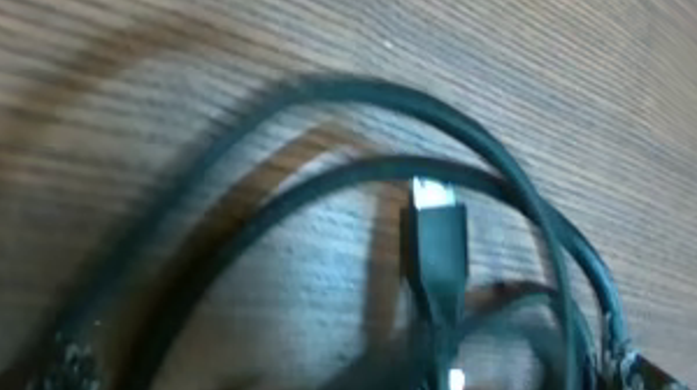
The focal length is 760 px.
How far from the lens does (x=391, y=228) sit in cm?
18.8

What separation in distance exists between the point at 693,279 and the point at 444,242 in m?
0.171

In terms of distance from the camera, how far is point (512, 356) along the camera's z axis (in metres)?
0.235

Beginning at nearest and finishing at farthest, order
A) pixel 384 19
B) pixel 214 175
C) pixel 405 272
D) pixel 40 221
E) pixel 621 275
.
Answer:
pixel 40 221 → pixel 214 175 → pixel 384 19 → pixel 405 272 → pixel 621 275

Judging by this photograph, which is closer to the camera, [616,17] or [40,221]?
[40,221]

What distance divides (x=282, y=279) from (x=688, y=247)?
21.0 cm

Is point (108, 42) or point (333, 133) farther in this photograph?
point (333, 133)

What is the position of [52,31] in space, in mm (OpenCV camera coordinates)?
(-49, -27, 123)

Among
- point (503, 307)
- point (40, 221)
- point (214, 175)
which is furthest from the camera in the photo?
point (503, 307)

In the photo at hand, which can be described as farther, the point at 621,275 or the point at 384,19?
the point at 621,275

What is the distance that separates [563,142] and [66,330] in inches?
6.16

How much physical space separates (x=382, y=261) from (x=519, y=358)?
0.245 ft

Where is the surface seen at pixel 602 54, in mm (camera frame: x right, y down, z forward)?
(82, -45, 239)

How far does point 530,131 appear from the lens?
22.0cm

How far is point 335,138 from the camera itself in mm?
170

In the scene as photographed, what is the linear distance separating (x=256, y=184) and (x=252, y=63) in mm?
25

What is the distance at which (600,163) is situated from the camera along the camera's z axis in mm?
250

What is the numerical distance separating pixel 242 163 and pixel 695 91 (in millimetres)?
211

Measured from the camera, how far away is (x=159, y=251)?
5.74 inches

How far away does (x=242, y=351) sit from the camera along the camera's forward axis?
165mm

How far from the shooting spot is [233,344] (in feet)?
0.533

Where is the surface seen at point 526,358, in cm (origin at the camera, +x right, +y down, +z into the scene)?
(5.5, 5.0, 24.0)

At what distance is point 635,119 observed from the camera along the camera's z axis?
0.261m
